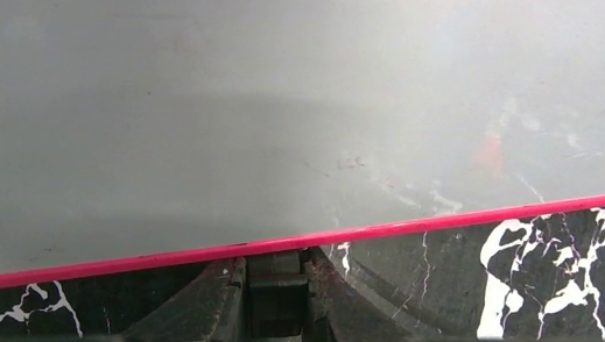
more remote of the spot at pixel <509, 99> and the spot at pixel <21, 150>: spot at pixel <509, 99>
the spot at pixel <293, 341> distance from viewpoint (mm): 158
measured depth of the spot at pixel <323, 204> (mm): 151
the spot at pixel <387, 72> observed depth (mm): 150
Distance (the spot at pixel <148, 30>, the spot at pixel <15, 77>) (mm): 35
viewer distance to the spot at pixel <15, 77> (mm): 125
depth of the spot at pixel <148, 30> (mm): 132
